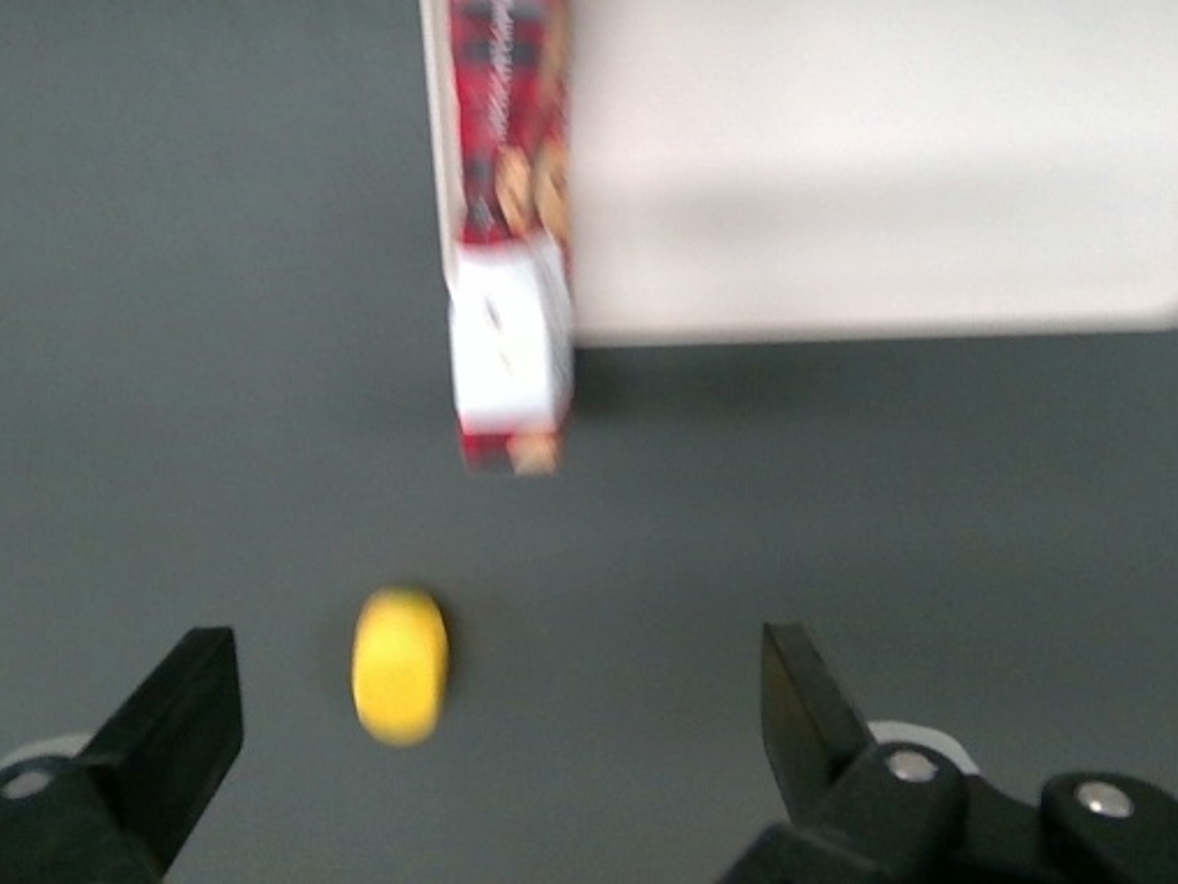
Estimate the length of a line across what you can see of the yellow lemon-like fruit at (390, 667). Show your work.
Actual size ~ 5.3 cm
Edges: (352, 667), (450, 667)
Size in pixels = 450 - 352 = 98 px
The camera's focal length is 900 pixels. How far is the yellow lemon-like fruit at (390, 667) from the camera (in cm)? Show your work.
Distance = focal length * actual size / size in pixels = 900 * 5.3 / 98 = 48.7 cm
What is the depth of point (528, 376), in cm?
38.2
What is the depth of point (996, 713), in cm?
51.3
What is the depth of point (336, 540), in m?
0.508
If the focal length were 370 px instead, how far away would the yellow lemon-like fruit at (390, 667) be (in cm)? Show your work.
Distance = focal length * actual size / size in pixels = 370 * 5.3 / 98 = 20.0 cm
